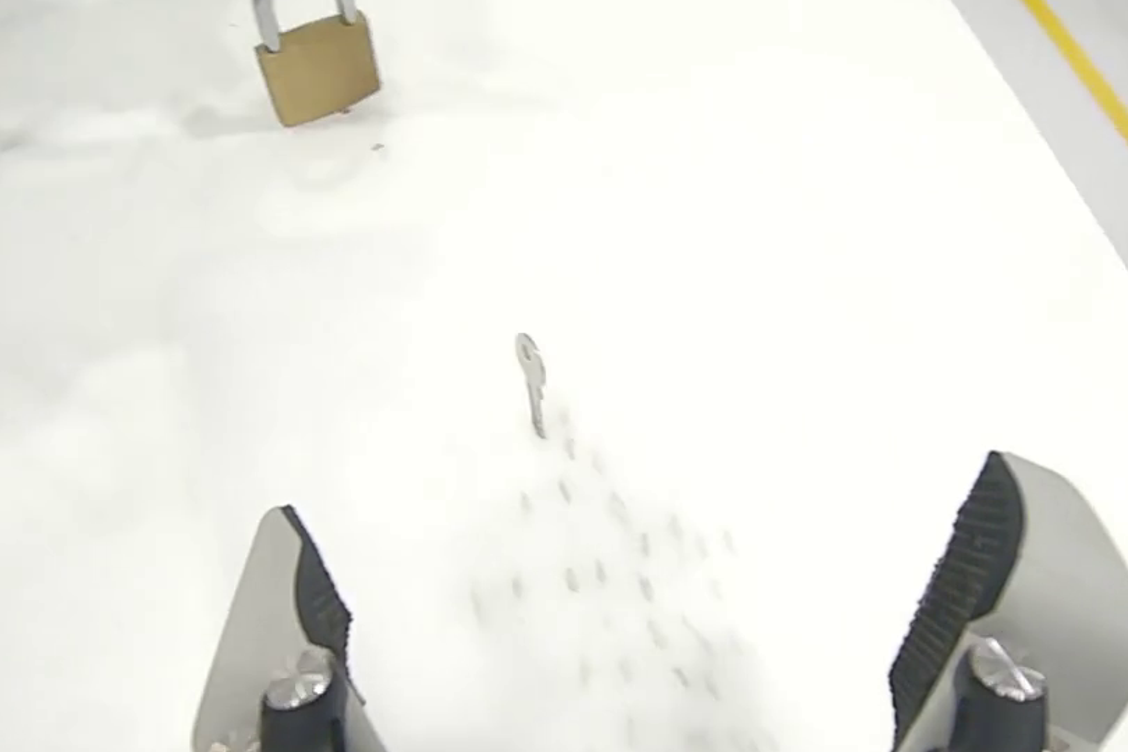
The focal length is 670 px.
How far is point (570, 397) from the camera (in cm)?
24.5
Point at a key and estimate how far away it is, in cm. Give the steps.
Location: (536, 385)
Endpoints: (524, 333), (548, 435)
Span in the image = √((548 - 524)² + (435 - 333)²) = 105 px
True span ≈ 4.0 cm
Depth = focal length × true span / span in the image = 670 × 4.0 / 105 = 25.5 cm
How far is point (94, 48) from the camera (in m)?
0.267
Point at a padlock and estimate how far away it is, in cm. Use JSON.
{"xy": [319, 60], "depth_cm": 24.8}
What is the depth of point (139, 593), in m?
0.196
